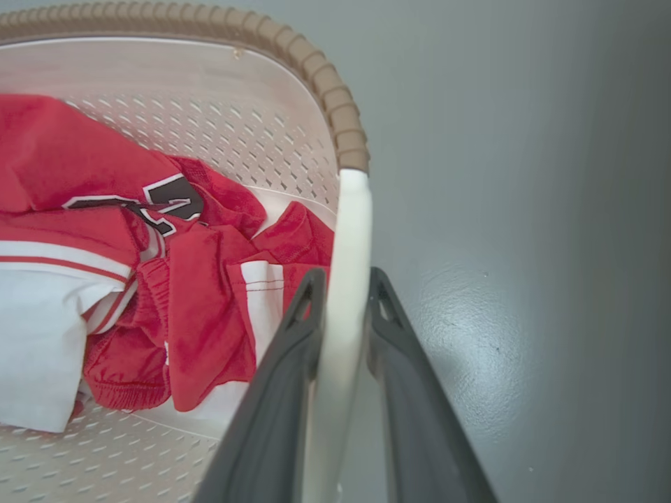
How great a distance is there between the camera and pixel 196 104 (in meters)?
0.190

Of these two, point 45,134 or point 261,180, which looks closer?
point 45,134

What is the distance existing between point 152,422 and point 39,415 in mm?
68

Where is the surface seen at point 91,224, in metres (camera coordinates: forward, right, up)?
(0.215, -0.156, 0.017)

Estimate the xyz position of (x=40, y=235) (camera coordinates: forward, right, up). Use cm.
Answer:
(20.1, -17.8, 0.9)

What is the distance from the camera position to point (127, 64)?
0.542 ft

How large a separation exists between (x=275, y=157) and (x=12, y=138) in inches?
5.95

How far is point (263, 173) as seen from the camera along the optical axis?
24.7cm

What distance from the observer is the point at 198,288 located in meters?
0.222

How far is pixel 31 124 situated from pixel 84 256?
8.1 cm

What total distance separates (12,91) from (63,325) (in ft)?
0.461

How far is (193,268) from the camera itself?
22.2cm

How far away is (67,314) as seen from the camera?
0.208m

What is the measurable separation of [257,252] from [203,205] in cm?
5.5

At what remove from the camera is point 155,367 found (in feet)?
0.790

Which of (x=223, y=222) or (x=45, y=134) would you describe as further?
(x=223, y=222)

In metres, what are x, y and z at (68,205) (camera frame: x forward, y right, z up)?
(0.212, -0.169, 0.029)

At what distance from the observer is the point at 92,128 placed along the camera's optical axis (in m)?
0.206

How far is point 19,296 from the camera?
0.654 ft

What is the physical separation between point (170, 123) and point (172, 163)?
1.41 inches
